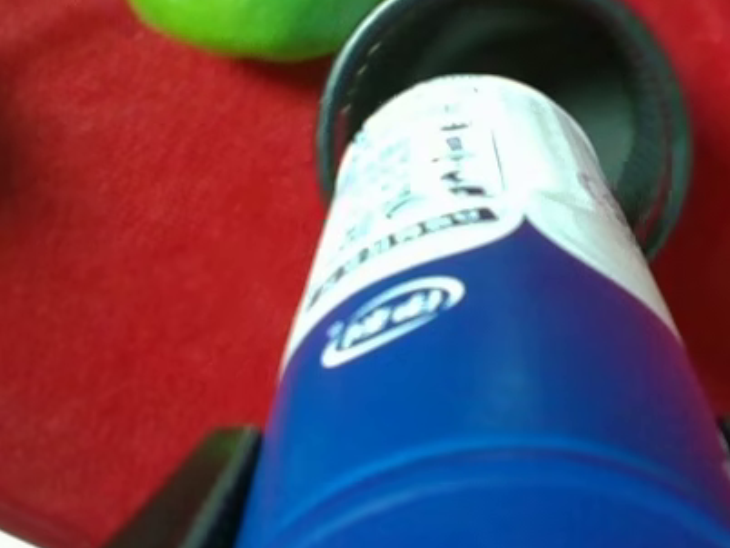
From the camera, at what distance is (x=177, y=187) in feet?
1.22

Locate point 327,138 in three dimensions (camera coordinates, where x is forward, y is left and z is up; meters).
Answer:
(0.265, 0.009, 0.033)

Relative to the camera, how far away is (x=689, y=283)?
35.4 centimetres

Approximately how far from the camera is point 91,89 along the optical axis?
37.0cm

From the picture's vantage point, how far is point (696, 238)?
1.151ft

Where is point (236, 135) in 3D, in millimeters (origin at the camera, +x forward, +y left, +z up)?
(366, 43, 46)

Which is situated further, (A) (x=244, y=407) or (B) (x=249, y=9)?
(A) (x=244, y=407)

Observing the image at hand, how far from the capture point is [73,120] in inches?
14.67

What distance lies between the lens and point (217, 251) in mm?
374

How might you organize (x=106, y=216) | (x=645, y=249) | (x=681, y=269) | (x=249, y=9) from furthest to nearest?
(x=106, y=216) → (x=681, y=269) → (x=249, y=9) → (x=645, y=249)

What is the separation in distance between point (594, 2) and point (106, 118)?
0.606 feet

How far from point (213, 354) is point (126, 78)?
0.319 ft

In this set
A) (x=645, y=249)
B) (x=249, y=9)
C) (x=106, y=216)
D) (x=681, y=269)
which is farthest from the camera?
(x=106, y=216)

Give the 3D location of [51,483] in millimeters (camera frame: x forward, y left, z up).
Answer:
(398, 109, -73)

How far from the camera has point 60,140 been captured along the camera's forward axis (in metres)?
0.37

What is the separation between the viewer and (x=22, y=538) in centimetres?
40.3

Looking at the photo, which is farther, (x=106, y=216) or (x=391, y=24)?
(x=106, y=216)

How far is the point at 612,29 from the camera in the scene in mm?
256

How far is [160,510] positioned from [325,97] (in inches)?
7.10

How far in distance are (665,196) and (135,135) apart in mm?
189

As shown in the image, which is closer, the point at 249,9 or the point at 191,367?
the point at 249,9

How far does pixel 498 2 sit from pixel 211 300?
0.16 meters

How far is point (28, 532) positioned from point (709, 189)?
26.3cm
